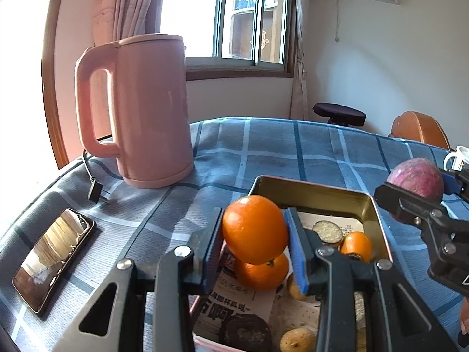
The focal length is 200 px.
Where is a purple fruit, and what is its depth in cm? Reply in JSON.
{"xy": [418, 176], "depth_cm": 9.7}
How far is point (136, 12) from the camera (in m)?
0.56
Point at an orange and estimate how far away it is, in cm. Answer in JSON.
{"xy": [255, 233], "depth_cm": 9.4}
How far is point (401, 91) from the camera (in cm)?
180.2
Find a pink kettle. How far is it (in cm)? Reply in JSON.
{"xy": [150, 145], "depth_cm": 26.2}
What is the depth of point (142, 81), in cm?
22.2
